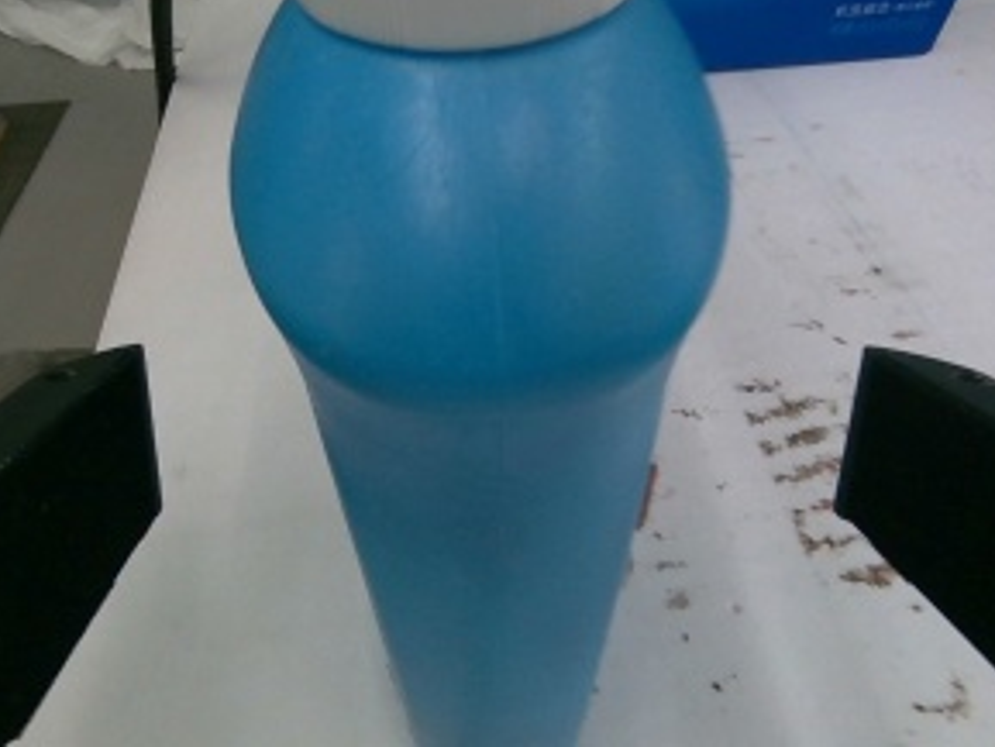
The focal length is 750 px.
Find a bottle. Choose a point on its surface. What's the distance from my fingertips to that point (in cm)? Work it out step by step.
Where the fingertips would meet: pixel (484, 376), depth ≈ 11.2 cm
Bottle: pixel (480, 160), depth ≈ 6.1 cm
Forward = object depth - fingertip depth = 6.1 - 11.2 = -5.1 cm
Right of the fingertips ≈ -0.4 cm
Down from the fingertips ≈ -2.1 cm
Distance = √(forward² + right² + down²) = √((-5.1)² + (-0.4)² + (-2.1)²) = 5.5 cm
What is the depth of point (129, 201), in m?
1.42
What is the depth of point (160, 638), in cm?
20.5
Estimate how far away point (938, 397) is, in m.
0.08
